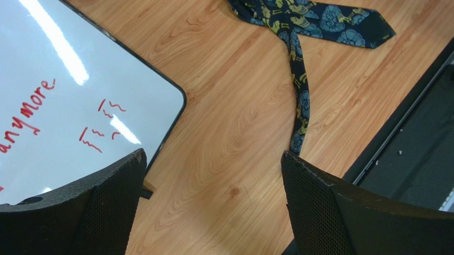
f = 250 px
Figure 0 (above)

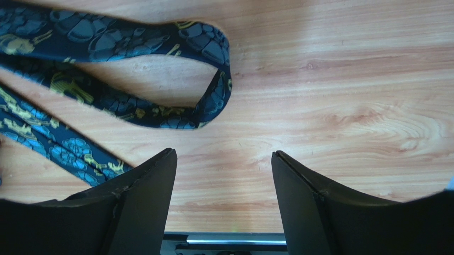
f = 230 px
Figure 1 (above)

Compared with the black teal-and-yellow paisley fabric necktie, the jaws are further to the right in the image.
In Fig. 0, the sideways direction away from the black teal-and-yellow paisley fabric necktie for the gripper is left.
